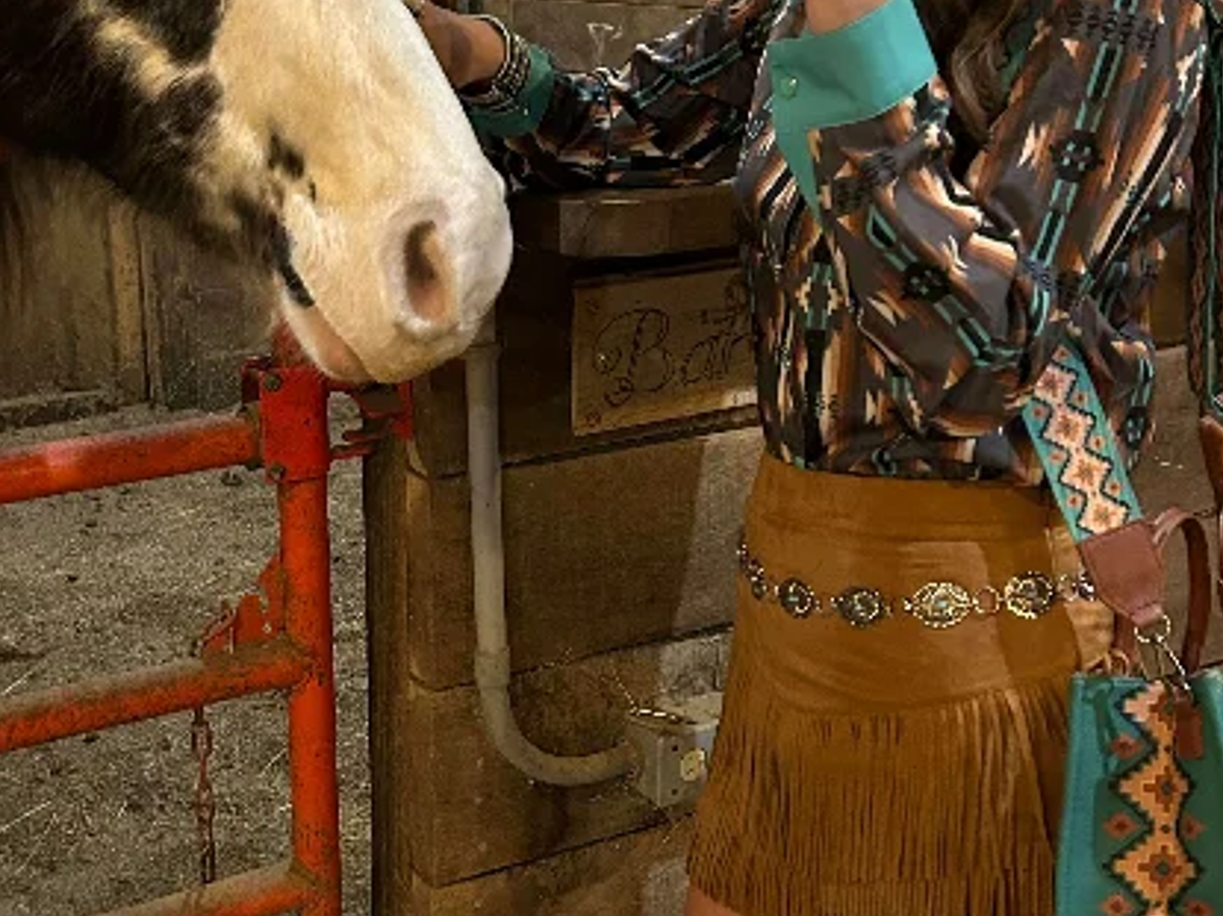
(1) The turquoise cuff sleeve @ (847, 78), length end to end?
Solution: Looks like 0.11 meters.
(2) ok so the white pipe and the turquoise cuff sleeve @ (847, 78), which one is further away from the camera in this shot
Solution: The white pipe is the more distant one.
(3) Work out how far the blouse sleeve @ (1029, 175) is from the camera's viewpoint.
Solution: Its depth is about 1.48 meters.
